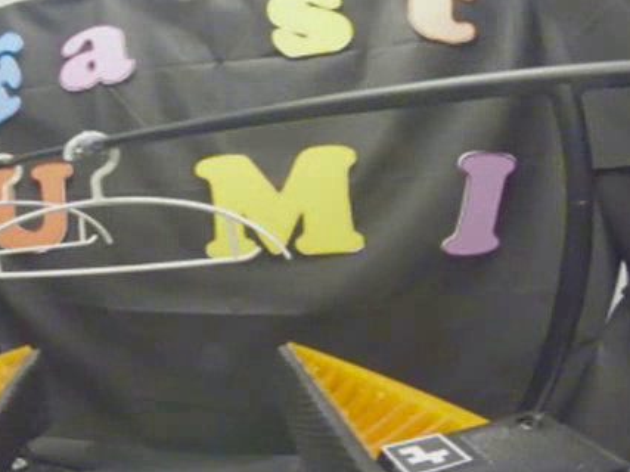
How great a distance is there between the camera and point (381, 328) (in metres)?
0.937

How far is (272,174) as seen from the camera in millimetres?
921

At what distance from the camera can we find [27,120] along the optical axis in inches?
34.94

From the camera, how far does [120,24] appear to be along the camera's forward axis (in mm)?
875

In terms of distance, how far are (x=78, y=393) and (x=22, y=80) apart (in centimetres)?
98.3

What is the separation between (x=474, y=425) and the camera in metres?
0.096

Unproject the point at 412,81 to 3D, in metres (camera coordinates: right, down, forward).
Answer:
(0.223, -0.340, 0.840)

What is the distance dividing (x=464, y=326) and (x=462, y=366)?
0.358 feet

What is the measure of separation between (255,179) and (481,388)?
758 millimetres

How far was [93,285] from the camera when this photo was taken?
3.359 feet

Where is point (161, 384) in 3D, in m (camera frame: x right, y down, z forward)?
(-0.372, 0.443, 1.054)

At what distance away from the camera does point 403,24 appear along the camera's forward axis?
826 mm

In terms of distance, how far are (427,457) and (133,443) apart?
4.293 ft

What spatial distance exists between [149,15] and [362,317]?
0.907 metres

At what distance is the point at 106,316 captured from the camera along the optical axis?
102.9cm

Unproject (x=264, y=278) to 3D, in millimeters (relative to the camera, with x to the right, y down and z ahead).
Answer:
(-108, 103, 973)

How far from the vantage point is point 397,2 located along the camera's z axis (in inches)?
32.23

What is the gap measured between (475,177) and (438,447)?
0.835 meters
